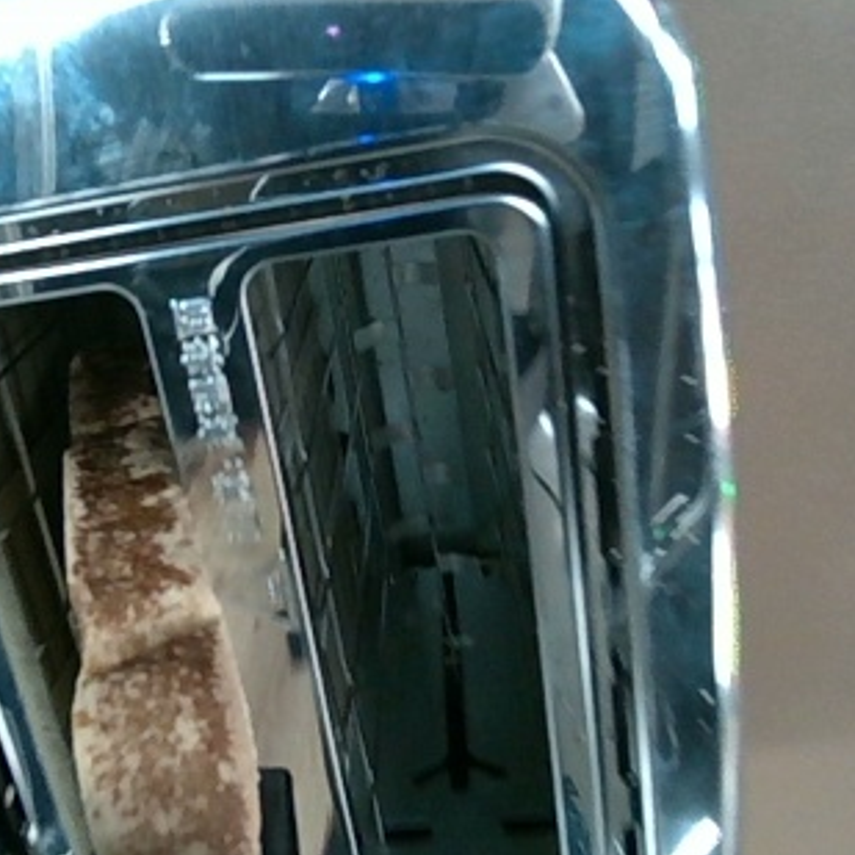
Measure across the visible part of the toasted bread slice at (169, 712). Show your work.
True size ≈ 2.1 cm
Edges: (74, 729), (243, 700)
Apparent size = √((243 − 74)² + (729 − 700)²) = 171 px
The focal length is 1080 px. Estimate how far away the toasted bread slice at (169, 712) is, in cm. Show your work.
Distance from the camera = focal length × true size / apparent size = 1080 × 2.1 / 171 = 13.3 cm
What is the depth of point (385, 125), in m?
0.142
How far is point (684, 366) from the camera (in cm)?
15.5
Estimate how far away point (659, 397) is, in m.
0.156
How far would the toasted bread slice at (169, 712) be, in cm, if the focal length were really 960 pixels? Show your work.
Distance from the camera = focal length × true size / apparent size = 960 × 2.1 / 171 = 11.8 cm
